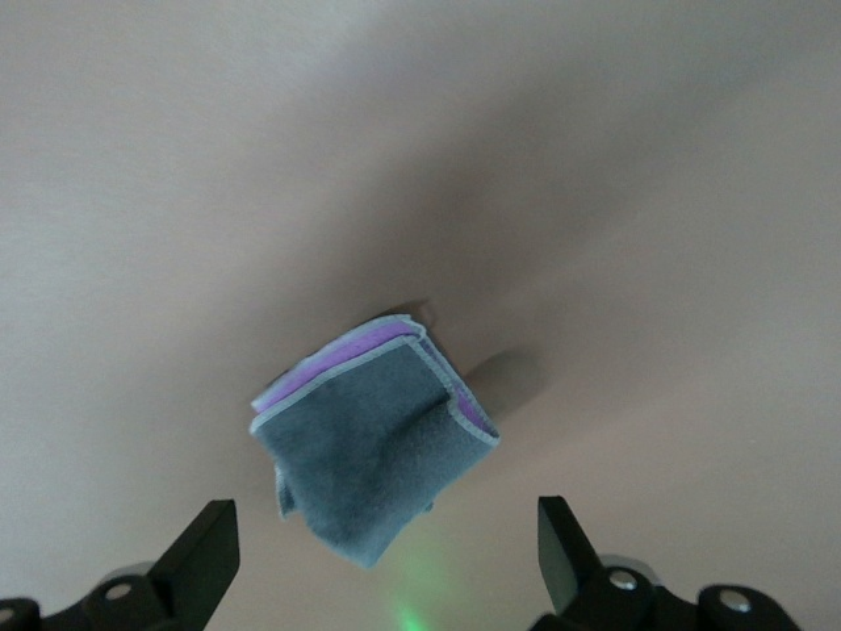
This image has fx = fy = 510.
the towel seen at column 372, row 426 lateral offset from the gripper axis ... 1.9 centimetres left
remaining fingertip advance to the towel ... 14.3 centimetres
